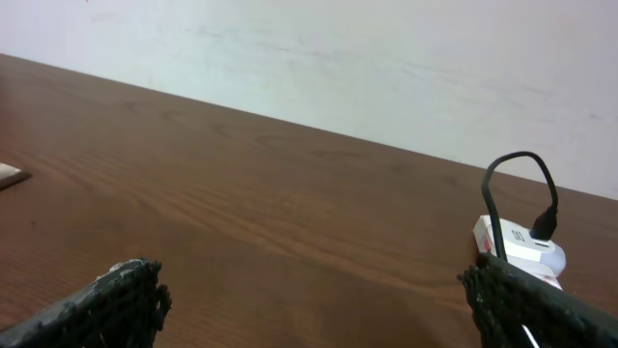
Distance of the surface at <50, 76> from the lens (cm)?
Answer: About 73.8 cm
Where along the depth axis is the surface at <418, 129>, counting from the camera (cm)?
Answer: About 60.2 cm
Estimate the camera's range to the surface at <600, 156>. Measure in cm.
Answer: About 53.7 cm
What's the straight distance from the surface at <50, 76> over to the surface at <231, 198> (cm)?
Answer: About 65.9 cm
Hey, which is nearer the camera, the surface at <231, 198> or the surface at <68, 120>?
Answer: The surface at <231, 198>
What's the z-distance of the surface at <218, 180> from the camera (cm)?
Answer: About 44.7 cm
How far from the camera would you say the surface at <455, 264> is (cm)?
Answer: About 35.3 cm
